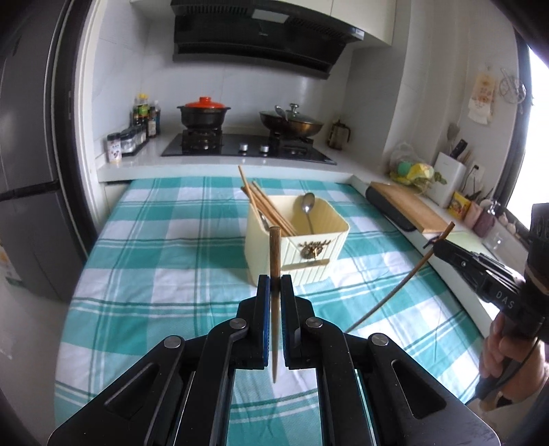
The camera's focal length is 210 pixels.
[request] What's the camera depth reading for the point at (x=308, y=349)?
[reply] 7.0 cm
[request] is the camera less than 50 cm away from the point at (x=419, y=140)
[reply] Nope
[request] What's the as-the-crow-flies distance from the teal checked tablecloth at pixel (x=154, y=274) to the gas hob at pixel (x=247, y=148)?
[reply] 64.1 cm
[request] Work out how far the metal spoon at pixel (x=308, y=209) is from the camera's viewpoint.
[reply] 43.7 cm
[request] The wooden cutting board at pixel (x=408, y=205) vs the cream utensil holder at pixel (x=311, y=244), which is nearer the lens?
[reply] The cream utensil holder
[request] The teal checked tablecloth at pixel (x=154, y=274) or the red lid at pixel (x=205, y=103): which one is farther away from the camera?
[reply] The red lid
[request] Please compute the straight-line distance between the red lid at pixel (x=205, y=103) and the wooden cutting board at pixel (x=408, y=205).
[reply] 90.8 cm
